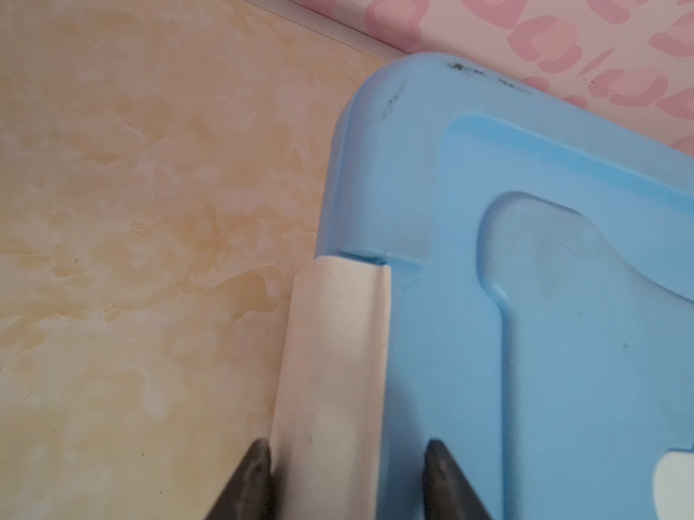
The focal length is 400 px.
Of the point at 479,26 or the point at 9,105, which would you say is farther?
the point at 479,26

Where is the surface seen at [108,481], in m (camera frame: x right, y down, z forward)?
(-0.129, 0.111, 0.221)

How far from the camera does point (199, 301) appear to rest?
10.05 inches

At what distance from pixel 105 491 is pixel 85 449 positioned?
2.3 cm

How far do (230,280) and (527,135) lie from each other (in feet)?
0.643

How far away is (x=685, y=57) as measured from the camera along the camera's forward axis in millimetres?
355

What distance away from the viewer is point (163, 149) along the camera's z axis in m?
0.267

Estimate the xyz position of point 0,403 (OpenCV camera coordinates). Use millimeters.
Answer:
(-180, 69, 212)

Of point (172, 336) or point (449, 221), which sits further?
point (172, 336)

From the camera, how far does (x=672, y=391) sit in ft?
0.457

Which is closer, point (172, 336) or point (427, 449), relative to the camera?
point (427, 449)

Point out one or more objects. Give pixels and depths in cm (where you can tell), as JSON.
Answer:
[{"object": "white latch", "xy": [333, 350]}, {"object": "blue lid", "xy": [592, 350], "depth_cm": 13.0}]

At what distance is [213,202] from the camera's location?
271mm

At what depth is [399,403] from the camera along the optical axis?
9.9 cm

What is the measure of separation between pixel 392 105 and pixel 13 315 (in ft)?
0.765

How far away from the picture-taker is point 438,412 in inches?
4.06

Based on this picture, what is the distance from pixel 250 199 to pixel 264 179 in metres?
0.017

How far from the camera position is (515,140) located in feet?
0.460
